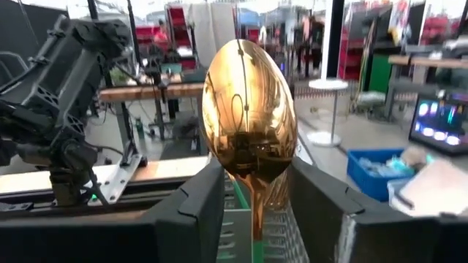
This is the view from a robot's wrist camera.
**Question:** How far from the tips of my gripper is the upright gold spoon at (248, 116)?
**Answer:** Distance is 3.0 centimeters.

